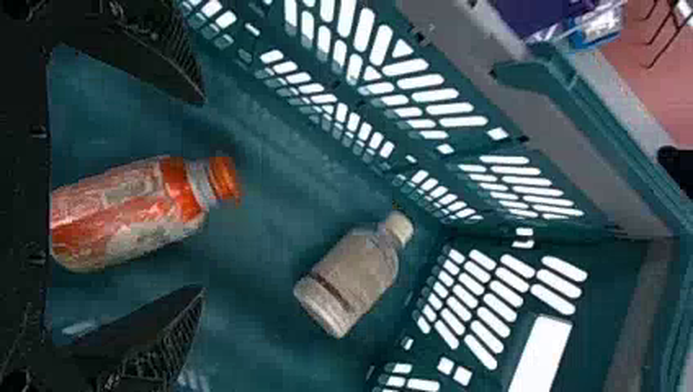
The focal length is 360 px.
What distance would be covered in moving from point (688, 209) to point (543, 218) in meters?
0.091

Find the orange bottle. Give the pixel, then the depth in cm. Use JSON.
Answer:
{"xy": [123, 214], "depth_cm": 24.0}

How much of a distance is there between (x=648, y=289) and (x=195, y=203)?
30.6 cm

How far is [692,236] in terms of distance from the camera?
0.692 feet

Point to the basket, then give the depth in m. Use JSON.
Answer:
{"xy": [270, 164], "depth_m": 0.360}

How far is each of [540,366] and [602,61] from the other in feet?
6.612

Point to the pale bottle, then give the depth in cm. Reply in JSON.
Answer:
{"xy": [350, 275], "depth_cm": 32.6}

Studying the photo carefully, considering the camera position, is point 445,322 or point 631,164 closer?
point 631,164

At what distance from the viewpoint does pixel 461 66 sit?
0.191m

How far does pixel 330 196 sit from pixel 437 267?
147 mm

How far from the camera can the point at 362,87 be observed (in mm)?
265

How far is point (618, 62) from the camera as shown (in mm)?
1980

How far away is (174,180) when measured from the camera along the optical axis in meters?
0.252

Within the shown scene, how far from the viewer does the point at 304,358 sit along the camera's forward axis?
0.366 metres

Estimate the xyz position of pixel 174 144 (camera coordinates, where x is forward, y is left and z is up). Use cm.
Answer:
(32.4, 15.8, 4.6)

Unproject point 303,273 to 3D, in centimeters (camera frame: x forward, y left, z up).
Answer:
(36.9, 4.5, -8.2)

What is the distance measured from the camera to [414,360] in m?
0.353

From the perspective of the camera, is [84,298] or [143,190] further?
[84,298]

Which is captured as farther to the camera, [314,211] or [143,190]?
[314,211]

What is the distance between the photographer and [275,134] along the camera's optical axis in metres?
0.363
